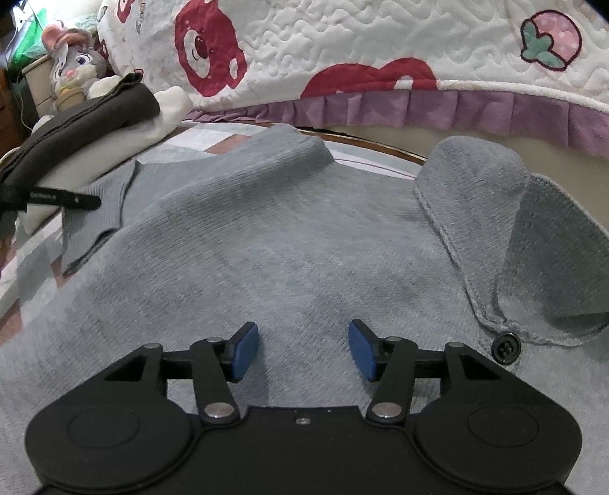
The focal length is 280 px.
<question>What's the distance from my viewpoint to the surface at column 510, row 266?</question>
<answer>13.4 centimeters</answer>
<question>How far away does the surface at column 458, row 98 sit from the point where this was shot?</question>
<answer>22.5 centimeters</answer>
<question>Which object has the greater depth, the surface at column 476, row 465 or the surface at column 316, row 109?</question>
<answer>the surface at column 316, row 109</answer>
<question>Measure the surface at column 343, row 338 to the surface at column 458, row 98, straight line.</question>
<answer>26.6 centimeters</answer>
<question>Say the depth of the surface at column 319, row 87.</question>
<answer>32.6 centimeters</answer>
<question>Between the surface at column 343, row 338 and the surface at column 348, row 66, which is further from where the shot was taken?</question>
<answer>the surface at column 348, row 66</answer>
